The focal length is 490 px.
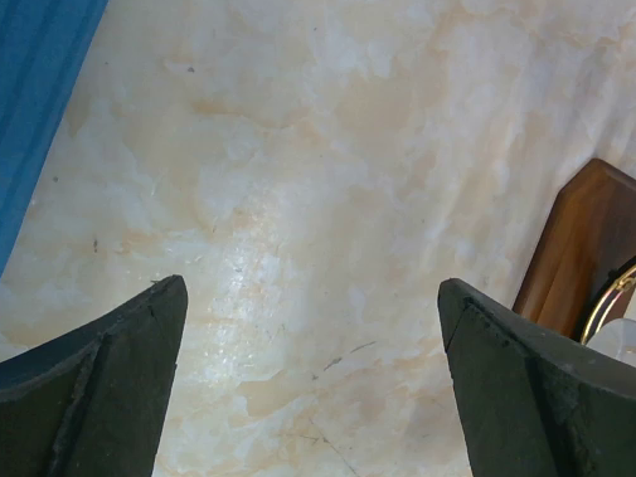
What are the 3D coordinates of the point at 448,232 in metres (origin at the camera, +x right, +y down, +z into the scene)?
(0.087, -0.004, 0.329)

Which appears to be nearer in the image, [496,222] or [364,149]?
[364,149]

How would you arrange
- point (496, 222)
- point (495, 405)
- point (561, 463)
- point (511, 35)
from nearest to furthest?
point (561, 463), point (495, 405), point (511, 35), point (496, 222)

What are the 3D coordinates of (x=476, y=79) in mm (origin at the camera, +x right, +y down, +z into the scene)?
(99, -99, 305)

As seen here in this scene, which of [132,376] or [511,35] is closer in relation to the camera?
[132,376]

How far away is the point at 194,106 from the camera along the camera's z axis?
228mm

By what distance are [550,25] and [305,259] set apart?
227mm

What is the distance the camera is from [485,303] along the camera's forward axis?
0.120 m

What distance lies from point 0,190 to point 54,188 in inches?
1.09

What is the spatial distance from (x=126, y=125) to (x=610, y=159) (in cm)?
36.6

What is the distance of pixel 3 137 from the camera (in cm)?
17.8

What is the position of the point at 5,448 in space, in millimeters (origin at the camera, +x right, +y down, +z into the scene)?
(-41, 28, 64)

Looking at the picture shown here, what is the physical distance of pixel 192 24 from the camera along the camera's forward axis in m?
0.218

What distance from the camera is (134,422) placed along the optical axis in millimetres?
109

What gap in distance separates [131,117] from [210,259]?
0.262 ft

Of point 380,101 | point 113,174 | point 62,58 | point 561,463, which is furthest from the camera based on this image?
point 380,101

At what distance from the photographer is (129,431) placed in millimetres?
105

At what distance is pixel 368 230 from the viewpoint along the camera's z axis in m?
0.296

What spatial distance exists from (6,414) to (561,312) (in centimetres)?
40.2

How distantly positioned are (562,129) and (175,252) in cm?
28.6

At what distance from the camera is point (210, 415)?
278mm

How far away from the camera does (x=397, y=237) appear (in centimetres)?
30.9

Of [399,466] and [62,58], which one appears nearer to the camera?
[62,58]
